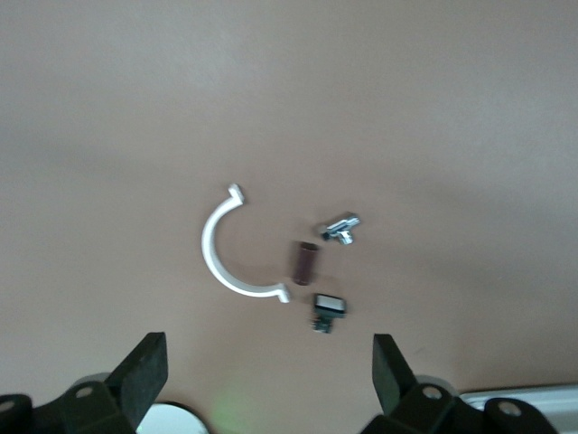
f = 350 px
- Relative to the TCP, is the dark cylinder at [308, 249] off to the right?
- Yes.
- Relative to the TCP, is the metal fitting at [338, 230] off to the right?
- Yes.
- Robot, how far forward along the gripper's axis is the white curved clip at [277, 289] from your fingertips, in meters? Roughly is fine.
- About 0.38m.
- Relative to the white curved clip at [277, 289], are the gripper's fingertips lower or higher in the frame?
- Lower.
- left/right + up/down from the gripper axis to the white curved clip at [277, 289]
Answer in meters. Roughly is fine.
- 0.01m left, 0.08m down.
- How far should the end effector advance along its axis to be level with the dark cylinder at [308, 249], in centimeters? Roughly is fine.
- About 36cm.
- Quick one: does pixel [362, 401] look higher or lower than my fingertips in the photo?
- Lower.
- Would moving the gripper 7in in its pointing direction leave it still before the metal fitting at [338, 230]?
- Yes.
